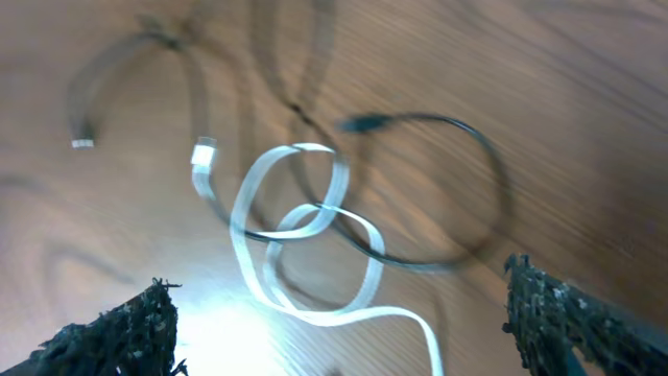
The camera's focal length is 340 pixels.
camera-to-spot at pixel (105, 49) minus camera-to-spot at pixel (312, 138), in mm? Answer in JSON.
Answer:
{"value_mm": 67}
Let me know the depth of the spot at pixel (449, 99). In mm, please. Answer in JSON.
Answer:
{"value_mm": 302}
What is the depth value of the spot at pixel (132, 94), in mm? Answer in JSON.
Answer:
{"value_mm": 357}
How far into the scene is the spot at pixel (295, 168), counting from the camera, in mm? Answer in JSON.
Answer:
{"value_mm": 306}
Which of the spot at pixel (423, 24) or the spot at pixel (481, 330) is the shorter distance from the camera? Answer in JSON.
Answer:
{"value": "spot at pixel (481, 330)"}
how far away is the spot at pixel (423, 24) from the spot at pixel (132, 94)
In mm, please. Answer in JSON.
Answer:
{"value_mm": 308}
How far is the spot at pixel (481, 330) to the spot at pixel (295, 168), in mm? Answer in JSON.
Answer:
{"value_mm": 197}
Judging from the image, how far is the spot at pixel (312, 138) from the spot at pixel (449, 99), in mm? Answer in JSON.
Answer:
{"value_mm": 127}
